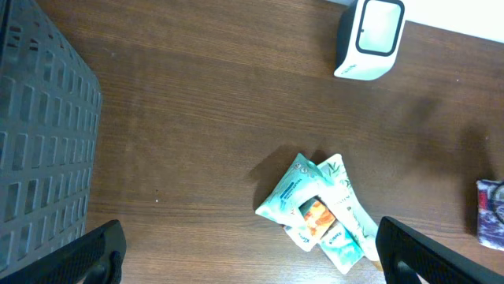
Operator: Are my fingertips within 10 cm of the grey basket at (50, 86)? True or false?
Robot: false
